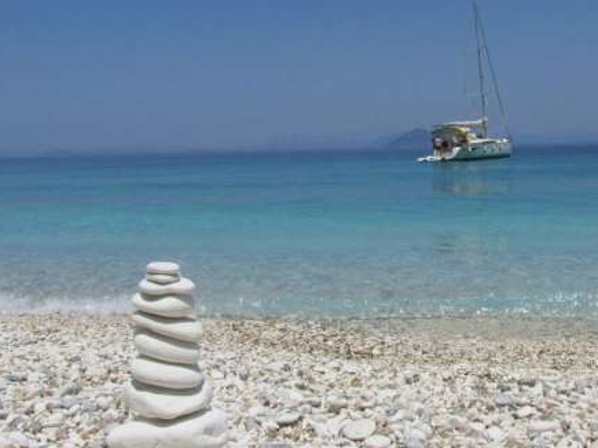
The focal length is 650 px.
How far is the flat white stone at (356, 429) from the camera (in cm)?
493.8
